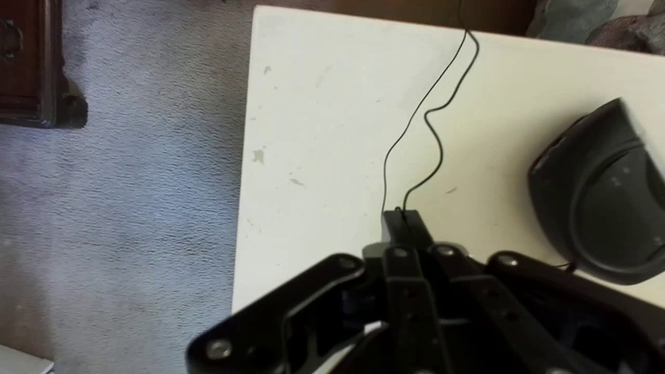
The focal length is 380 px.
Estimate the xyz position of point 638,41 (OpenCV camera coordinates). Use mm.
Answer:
(471, -229, 591)

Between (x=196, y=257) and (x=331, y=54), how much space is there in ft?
2.846

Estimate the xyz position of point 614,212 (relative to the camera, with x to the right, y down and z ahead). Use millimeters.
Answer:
(202, 17, 276)

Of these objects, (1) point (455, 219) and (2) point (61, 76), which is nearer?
(1) point (455, 219)

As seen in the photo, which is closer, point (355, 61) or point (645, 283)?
point (355, 61)

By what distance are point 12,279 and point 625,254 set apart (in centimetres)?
134.8

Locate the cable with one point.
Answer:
(441, 152)

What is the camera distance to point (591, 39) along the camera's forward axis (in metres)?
0.650

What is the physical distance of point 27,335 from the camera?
1.073 m

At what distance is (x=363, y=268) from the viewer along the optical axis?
0.124 metres

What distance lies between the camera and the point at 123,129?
0.965 m

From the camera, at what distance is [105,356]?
42.45 inches

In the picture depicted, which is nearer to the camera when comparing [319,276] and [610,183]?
[319,276]

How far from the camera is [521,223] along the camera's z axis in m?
0.326

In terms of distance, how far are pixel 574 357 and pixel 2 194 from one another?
4.268 ft

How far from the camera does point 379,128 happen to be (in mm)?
308

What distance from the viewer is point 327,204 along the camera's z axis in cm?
31.9

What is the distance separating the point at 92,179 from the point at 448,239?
98.4cm
